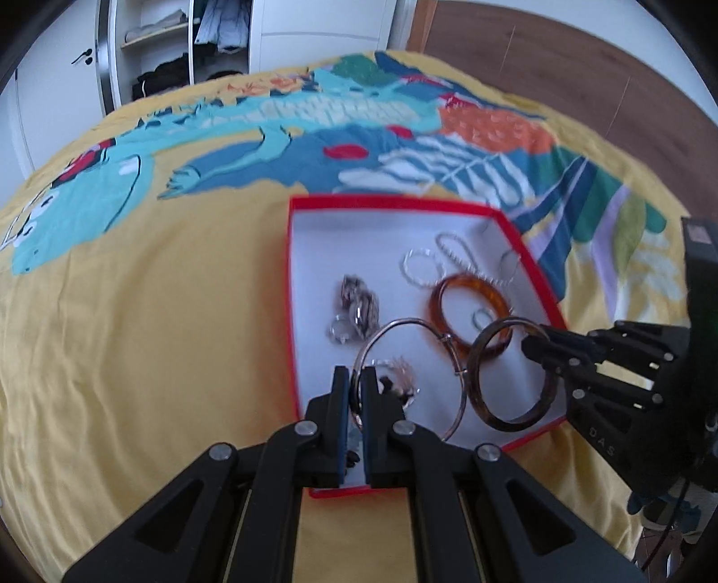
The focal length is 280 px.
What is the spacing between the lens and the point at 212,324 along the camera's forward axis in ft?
0.568

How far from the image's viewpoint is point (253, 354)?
166mm

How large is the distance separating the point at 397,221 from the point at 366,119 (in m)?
0.319

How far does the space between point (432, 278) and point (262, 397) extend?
0.160 m

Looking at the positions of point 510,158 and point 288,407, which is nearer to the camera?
point 288,407

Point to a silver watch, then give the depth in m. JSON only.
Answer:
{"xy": [359, 300], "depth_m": 0.195}

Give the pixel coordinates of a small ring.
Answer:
[483, 316]

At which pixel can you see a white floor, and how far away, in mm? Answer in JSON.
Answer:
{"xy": [310, 250], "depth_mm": 221}

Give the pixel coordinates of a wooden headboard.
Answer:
[583, 76]

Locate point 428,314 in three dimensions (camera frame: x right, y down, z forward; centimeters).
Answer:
(5.5, 0.9, 20.4)

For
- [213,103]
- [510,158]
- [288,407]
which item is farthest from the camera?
[213,103]

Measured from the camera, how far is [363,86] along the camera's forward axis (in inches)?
24.64

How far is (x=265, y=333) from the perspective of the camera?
17.5 cm

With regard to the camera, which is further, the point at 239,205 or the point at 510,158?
the point at 510,158

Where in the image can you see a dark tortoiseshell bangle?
(508, 425)

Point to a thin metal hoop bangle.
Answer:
(453, 354)

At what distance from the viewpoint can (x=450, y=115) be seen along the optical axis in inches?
18.90

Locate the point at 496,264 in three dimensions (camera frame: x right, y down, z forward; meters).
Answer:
(0.138, -0.037, 0.243)

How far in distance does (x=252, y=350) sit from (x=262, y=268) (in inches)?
2.64

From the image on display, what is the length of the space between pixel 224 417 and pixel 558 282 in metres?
0.306

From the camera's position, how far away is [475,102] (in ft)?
1.623

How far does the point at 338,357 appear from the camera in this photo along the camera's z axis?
0.576ft

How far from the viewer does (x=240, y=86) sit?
23.37 inches
